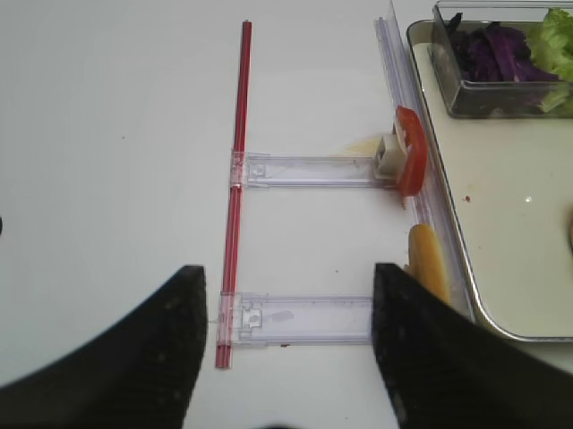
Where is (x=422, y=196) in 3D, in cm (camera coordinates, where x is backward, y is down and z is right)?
(-39.9, 0.2, 12.2)

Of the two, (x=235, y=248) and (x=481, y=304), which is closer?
(x=481, y=304)

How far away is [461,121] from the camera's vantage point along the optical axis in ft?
1.482

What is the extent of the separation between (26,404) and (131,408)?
15 millimetres

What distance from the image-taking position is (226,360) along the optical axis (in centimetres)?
31.6

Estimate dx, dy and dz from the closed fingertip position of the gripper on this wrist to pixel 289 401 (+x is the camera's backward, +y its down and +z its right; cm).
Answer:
(-18.2, 11.5, 0.0)

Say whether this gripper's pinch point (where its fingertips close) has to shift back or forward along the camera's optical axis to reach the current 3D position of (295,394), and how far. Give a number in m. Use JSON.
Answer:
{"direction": "forward", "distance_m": 0.184}

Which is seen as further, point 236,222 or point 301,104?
point 301,104

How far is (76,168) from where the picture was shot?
1.343ft

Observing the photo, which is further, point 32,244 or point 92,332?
point 32,244

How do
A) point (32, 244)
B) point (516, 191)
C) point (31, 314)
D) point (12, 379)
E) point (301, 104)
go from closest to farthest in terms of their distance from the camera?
point (12, 379), point (31, 314), point (32, 244), point (516, 191), point (301, 104)

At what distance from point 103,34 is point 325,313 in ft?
1.357

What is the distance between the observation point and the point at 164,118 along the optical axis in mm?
447

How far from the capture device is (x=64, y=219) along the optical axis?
1.245 ft

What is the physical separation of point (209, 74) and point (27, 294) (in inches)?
10.98

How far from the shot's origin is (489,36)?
47.2cm

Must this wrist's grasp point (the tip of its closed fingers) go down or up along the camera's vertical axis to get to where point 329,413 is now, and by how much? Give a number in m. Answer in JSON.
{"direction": "down", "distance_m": 0.121}

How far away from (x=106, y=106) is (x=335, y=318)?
0.314 metres

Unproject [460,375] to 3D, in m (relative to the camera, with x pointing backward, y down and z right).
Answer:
(-0.067, 0.027, 0.026)

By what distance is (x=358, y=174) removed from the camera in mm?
411

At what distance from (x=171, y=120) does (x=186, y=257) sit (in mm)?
157

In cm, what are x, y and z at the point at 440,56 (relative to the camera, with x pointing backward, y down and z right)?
(-48.1, -15.0, 16.6)

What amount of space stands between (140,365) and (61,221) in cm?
35.1

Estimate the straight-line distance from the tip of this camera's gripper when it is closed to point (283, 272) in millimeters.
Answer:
237

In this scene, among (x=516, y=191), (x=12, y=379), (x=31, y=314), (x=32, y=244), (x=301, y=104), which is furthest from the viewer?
(x=301, y=104)

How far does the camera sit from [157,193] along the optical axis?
1.298 ft

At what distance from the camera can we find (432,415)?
79 mm
